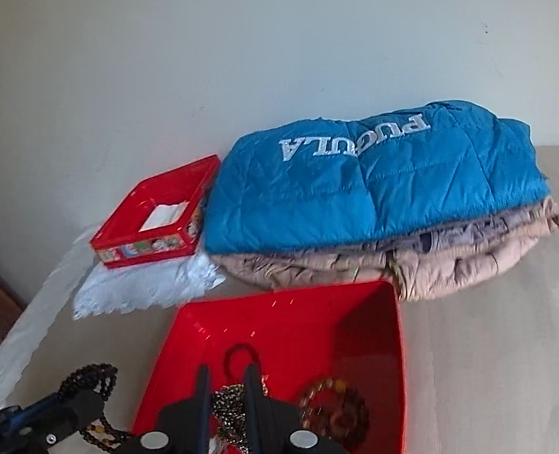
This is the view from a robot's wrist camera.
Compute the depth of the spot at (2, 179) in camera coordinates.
Somewhere near 86.9 centimetres.

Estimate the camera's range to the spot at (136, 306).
About 53.2 centimetres.

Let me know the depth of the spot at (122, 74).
Depth: 63.7 centimetres.

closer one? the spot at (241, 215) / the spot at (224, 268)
The spot at (241, 215) is closer.

